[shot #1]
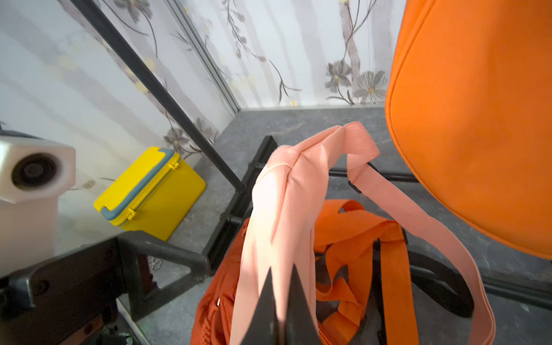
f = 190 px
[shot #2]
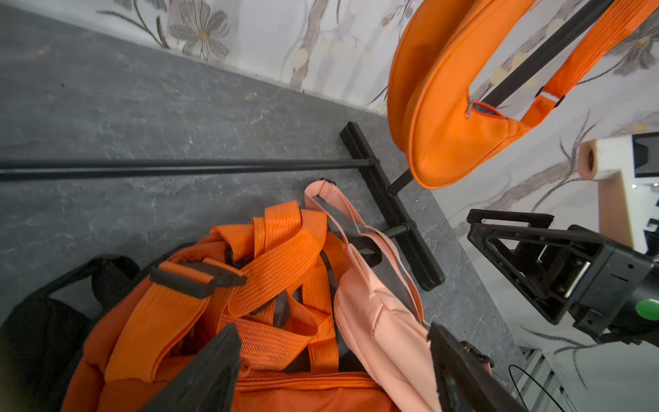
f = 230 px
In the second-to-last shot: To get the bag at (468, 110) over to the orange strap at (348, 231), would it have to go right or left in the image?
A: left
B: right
A: left
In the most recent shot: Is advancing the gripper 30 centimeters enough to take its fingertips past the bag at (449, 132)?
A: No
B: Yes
B: Yes
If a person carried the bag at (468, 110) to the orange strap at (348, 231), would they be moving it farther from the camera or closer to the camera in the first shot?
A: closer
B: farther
B: farther
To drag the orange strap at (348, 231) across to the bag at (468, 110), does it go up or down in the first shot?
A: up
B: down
A: up
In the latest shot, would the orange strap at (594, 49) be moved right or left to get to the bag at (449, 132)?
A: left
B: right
A: left
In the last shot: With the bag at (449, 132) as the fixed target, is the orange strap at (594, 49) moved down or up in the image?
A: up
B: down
B: down
